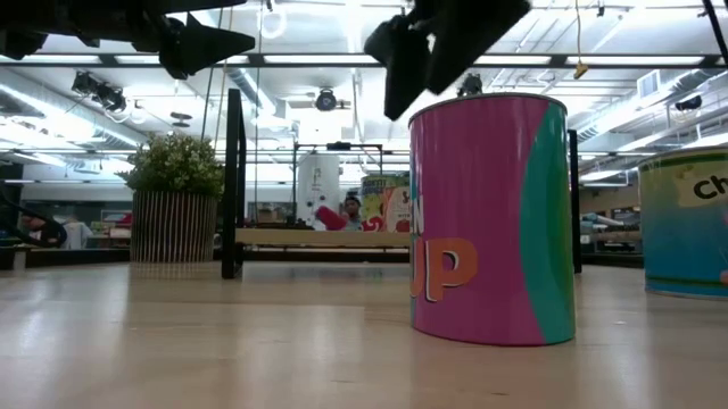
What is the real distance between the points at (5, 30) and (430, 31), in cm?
35.9
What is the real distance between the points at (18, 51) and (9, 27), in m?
0.052
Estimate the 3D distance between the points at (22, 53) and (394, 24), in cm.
35.9
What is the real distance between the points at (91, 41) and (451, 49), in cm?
32.3
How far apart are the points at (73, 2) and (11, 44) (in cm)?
10.7
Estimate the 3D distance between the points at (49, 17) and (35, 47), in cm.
9.3
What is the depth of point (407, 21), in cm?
30.1
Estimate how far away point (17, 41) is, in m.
0.347
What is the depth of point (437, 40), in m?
0.231
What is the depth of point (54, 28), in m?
0.314
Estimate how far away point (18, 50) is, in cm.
35.4
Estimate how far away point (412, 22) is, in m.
0.300
